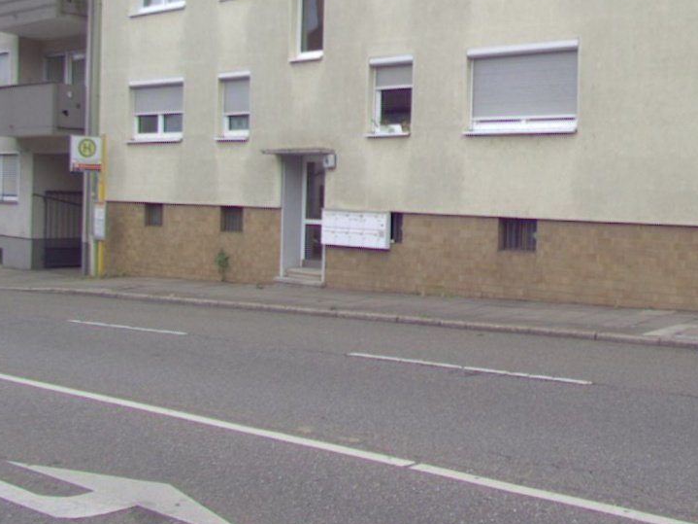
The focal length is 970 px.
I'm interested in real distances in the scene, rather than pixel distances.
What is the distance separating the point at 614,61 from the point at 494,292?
414 cm

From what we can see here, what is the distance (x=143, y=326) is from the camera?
14.4 metres

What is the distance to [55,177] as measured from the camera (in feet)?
90.0

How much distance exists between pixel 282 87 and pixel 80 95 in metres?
7.45

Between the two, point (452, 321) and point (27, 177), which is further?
point (27, 177)

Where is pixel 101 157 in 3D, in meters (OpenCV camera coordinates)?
(-5.75, -2.44, 23.63)

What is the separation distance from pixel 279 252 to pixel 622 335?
30.8 feet

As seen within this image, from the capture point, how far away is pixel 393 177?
17290 mm

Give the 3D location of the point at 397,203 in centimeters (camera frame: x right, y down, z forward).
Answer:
(89, -100, 1720)

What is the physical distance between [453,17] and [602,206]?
4264mm

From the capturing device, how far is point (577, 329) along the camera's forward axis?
12.3m

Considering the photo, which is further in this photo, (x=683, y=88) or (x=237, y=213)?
(x=237, y=213)

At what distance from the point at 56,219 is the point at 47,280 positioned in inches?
101

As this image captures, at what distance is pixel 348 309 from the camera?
15.8 meters

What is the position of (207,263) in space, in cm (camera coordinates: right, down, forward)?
(-297, 1, 2137)

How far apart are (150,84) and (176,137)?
148cm

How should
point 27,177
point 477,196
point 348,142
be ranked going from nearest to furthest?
point 477,196 < point 348,142 < point 27,177

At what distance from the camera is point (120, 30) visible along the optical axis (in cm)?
2367

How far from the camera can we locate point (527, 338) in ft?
39.5

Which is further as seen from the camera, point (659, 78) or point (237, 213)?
point (237, 213)

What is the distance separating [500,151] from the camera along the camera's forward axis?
1550cm

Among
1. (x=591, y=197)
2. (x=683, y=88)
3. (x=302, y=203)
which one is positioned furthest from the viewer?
(x=302, y=203)

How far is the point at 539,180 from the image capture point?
14.9m
